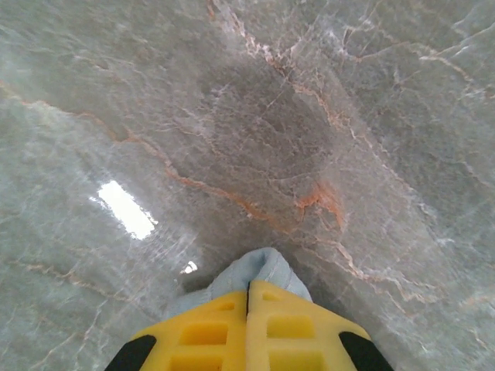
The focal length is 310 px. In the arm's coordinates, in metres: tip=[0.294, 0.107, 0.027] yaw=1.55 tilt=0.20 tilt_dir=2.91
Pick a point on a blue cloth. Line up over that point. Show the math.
Blue cloth: at (261, 267)
Where the gripper would land: (246, 284)
Error right in the picture: about 0.005 m
Error up in the picture: about 0.005 m
Picture right, in the arm's axes = (cos(yaw), sin(yaw)) = (cos(1.55), sin(1.55)) = (0.021, 1.000)
Picture up, in the arm's axes = (-sin(yaw), cos(yaw)) = (-1.000, 0.021)
Move = error right * picture right + error up * picture up = 0.005 * (0.021, 1.000) + 0.005 * (-1.000, 0.021) = (-0.005, 0.005) m
Goal = tip + move = (0.294, 0.107) + (-0.005, 0.005) = (0.289, 0.112) m
Length of the move = sqrt((-0.005)^2 + 0.005^2) = 0.007 m
Lined up before moving (within 0.02 m)? 0.007 < 0.02, so yes
